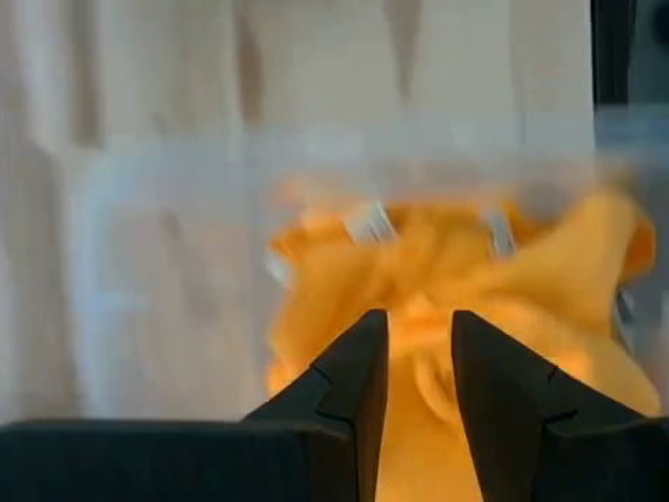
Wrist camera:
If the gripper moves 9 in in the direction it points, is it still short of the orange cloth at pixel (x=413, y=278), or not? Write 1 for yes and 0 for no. 0
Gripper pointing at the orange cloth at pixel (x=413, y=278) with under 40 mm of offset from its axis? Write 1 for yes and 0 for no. 1
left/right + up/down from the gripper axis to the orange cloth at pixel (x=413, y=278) 0.1 in right; 1.0 in down
